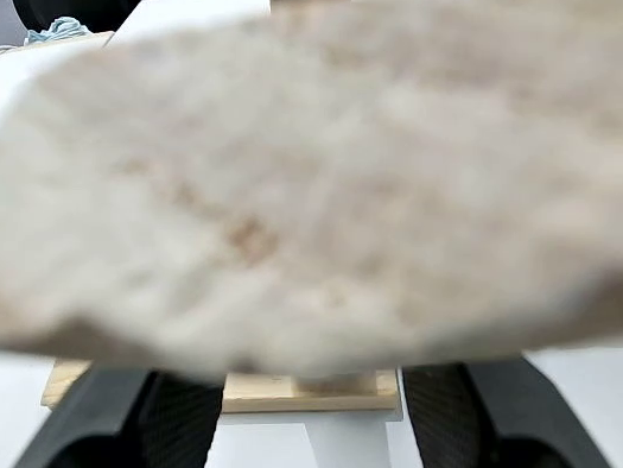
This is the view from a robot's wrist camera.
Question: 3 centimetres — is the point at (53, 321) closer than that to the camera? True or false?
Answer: false

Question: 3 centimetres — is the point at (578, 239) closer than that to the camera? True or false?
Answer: false

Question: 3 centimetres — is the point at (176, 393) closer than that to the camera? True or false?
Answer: false

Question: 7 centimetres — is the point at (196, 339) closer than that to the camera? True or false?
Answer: true

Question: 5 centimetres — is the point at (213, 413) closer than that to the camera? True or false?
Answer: false

